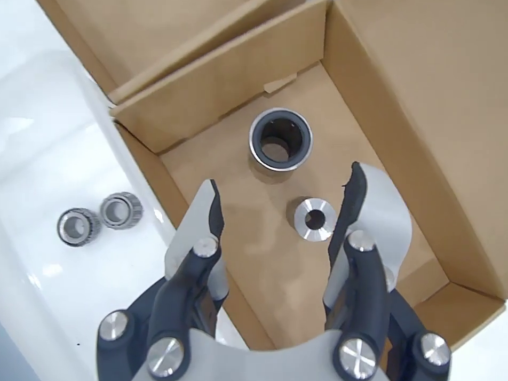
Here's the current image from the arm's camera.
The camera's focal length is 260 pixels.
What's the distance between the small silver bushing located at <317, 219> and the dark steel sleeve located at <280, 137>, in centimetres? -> 8.4 cm.
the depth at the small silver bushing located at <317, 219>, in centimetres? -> 22.2 cm.
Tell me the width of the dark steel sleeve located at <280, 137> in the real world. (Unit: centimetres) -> 4.9 cm.
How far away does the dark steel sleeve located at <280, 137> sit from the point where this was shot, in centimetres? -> 24.3 cm.
